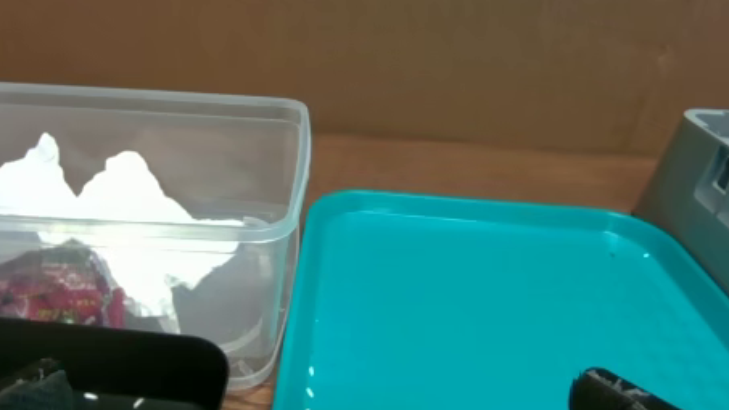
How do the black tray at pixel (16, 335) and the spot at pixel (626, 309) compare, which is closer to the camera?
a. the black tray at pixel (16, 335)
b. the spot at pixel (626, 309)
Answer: a. the black tray at pixel (16, 335)
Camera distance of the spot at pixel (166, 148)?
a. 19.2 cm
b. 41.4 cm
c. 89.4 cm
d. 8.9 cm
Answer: b. 41.4 cm
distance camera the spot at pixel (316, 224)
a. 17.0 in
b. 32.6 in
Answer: a. 17.0 in
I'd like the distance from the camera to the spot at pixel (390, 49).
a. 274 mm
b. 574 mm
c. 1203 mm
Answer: b. 574 mm
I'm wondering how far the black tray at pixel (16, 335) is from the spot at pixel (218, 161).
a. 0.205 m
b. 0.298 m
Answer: a. 0.205 m
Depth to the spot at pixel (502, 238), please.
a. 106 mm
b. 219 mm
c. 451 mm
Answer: c. 451 mm
